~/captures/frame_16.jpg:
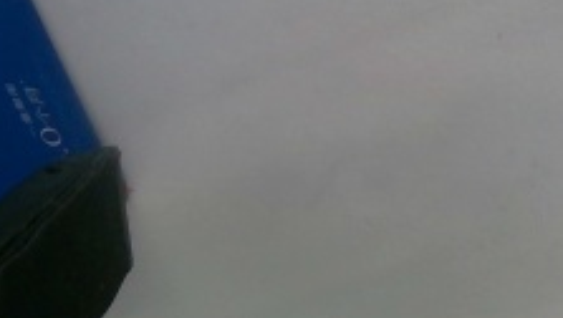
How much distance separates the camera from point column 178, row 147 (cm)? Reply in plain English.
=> Depth: 21.3 cm.
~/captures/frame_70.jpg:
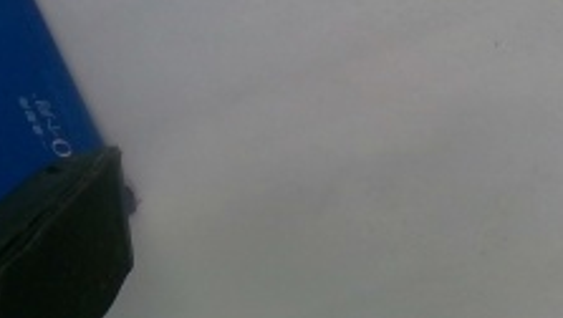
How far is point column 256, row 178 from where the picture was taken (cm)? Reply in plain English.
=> The camera is 21.6 cm from point column 256, row 178.
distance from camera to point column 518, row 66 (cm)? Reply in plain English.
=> Roughly 19.3 cm.
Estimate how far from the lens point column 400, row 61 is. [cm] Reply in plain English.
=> About 19.8 cm from the camera.
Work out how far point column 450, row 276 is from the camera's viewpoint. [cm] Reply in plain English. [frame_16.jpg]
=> 21.2 cm.
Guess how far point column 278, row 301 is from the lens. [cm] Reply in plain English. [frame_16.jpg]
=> About 22.4 cm from the camera.
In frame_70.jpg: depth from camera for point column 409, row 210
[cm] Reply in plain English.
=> Roughly 21.0 cm.
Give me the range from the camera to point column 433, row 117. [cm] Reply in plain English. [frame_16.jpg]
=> Maybe 19.7 cm.
